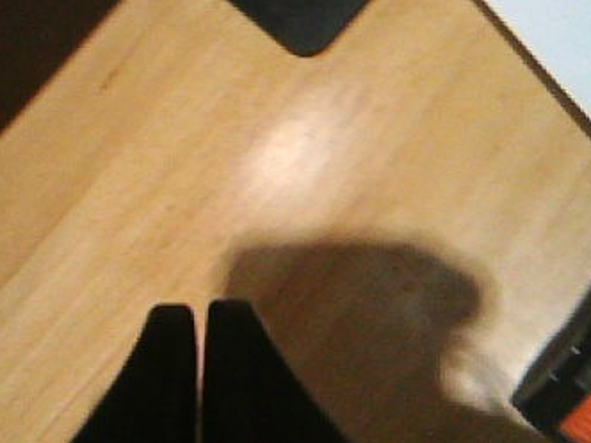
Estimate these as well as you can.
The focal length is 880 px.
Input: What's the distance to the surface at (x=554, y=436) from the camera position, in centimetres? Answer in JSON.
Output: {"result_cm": 27.8}
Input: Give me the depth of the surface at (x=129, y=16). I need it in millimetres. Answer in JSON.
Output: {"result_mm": 369}
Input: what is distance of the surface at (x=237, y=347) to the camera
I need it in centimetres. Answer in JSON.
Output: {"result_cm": 10.3}
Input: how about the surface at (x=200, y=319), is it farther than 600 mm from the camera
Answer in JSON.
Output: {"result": false}
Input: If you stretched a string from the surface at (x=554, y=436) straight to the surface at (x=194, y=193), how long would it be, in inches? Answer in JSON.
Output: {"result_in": 6.1}
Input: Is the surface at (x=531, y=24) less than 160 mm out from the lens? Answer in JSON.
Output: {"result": false}
